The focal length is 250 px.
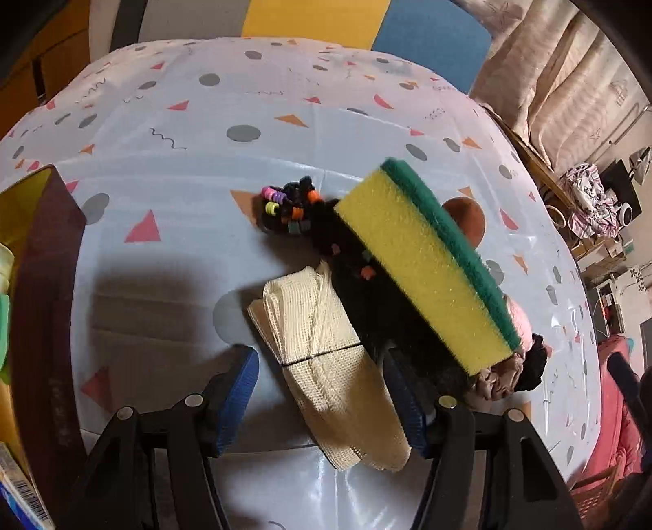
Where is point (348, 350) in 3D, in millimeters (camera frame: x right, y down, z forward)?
(14, 32, 118)

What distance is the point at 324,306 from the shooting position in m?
0.118

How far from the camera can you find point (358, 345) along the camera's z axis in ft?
0.403

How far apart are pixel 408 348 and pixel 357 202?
0.081 meters

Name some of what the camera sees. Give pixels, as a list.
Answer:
- folded cream mesh cloth (322, 351)
- dark brown box (49, 285)

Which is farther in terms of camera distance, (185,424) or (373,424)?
(373,424)

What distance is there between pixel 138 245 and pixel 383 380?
0.160 meters

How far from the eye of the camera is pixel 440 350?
11.5 cm

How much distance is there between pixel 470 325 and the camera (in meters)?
0.088

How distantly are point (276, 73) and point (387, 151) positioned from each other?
23.5 centimetres

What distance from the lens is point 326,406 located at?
100 millimetres

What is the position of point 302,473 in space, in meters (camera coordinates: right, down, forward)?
(-0.009, 0.096, 0.101)

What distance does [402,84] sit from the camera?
34.3 cm

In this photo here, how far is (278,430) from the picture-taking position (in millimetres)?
108

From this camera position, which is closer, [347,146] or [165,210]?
[165,210]

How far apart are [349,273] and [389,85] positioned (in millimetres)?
418

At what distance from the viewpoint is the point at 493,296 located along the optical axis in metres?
0.082

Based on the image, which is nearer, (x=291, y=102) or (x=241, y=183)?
(x=241, y=183)
